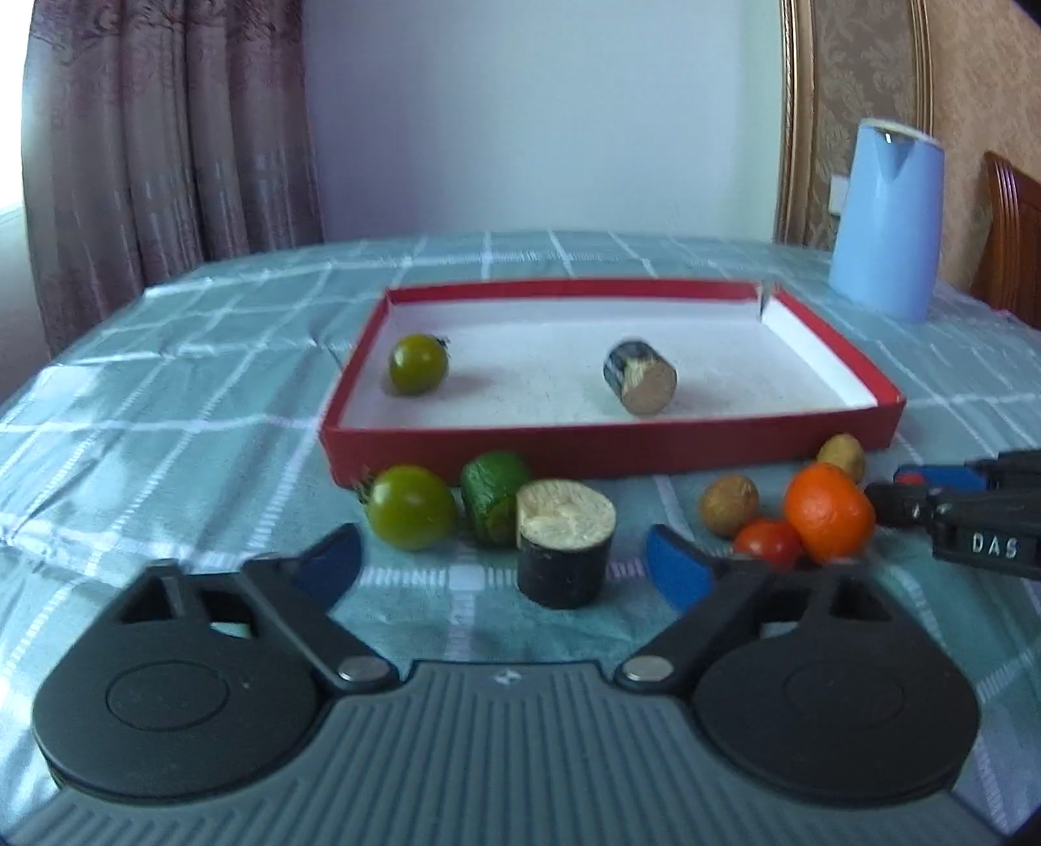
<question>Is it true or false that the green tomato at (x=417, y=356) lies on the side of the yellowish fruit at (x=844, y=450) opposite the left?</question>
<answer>false</answer>
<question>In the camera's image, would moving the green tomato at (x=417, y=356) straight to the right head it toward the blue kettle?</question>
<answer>yes</answer>
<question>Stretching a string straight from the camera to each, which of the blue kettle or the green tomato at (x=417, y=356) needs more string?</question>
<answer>the blue kettle</answer>
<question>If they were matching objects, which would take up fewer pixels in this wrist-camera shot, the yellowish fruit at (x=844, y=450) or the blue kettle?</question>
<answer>the blue kettle</answer>
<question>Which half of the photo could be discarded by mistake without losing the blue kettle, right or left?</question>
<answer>left</answer>
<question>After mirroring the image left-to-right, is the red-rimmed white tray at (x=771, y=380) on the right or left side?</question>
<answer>left</answer>
